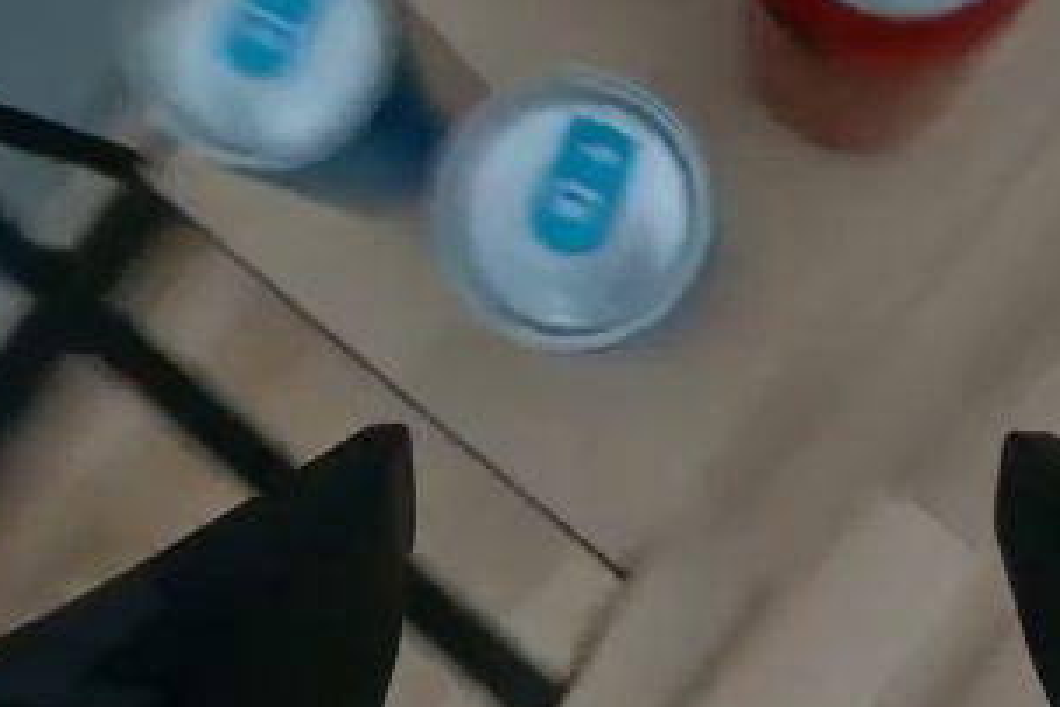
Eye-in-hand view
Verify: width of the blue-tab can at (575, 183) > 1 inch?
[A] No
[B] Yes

[B] Yes

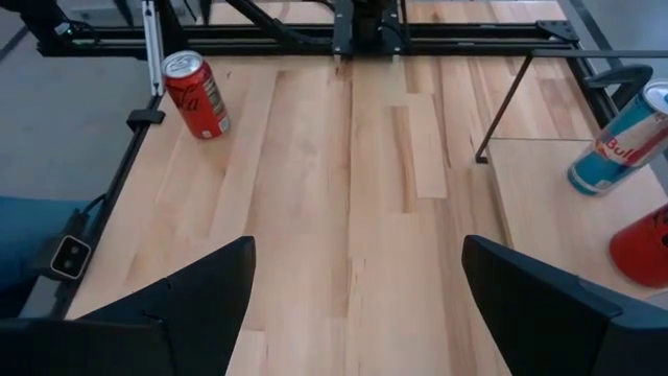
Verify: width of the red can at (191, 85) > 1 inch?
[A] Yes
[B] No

[A] Yes

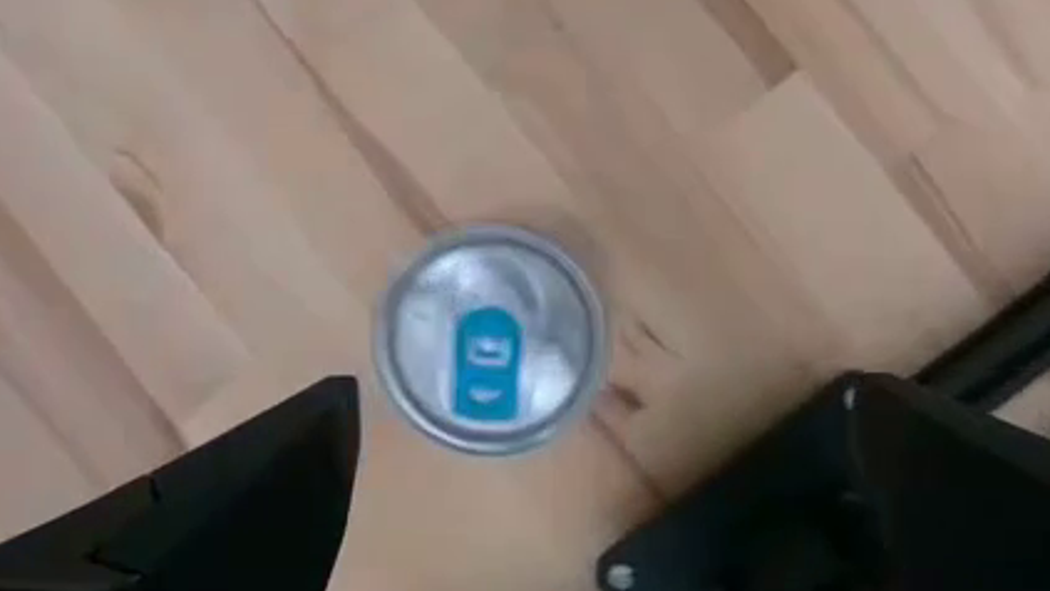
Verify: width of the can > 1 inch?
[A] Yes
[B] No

[A] Yes

